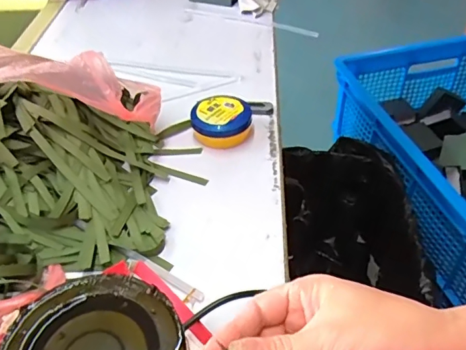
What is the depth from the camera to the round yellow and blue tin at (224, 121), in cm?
57.2
